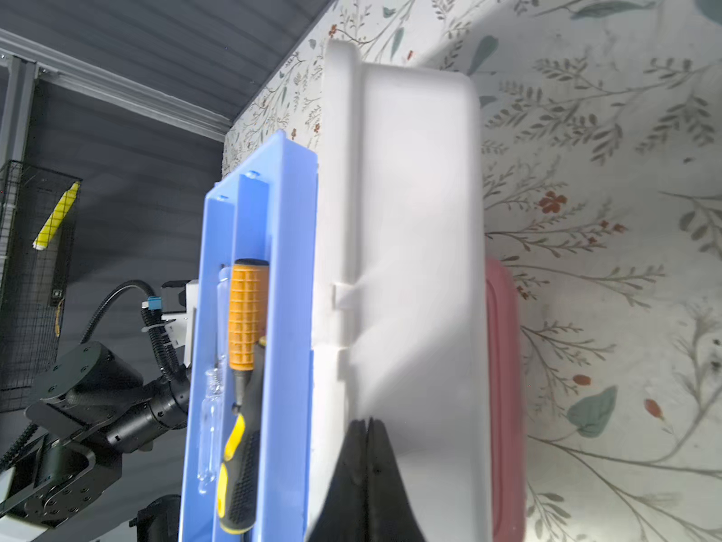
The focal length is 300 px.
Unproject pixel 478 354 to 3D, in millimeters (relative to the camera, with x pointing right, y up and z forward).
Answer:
(37, -25, 97)

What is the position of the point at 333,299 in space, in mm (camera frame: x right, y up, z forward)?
(-9, -8, 95)

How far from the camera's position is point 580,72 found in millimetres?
186

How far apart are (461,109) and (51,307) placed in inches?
27.58

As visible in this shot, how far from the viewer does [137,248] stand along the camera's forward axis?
28.24 inches

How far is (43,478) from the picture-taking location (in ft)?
1.006

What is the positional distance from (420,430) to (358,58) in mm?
113

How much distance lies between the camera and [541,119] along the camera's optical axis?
0.665ft

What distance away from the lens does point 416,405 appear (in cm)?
9.5

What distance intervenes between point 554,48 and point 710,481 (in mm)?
241

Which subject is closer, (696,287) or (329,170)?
(329,170)

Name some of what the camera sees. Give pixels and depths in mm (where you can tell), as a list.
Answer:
- black-and-yellow screwdriver [238,469]: 188 mm
- pink handle [503,375]
- orange-handled screwdriver [247,310]: 193 mm

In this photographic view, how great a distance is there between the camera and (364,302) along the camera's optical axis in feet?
0.318

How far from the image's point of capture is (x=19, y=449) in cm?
32.7

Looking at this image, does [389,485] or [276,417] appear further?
[276,417]

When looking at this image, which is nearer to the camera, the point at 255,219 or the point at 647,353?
the point at 647,353

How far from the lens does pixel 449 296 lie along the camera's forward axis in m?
0.097

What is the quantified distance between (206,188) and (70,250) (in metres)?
0.345
